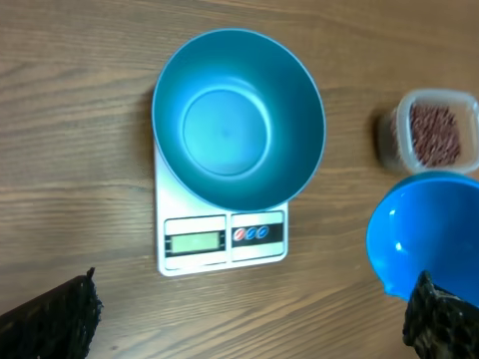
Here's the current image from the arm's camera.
<question>If we only count the gripper's forward direction, how far is the small smooth blue plastic scoop located at (448, 229) from the fingertips (cm)? Reply in plain English.</question>
<answer>The gripper's remaining advance to be level with the small smooth blue plastic scoop located at (448, 229) is 11.4 cm.</answer>
<question>how far left or right do the fingers have to go to be in line with the small smooth blue plastic scoop located at (448, 229)
[cm] Reply in plain English.</question>
<answer>Lining my fingers up with the small smooth blue plastic scoop located at (448, 229) takes a sideways move of 13.2 cm right.</answer>
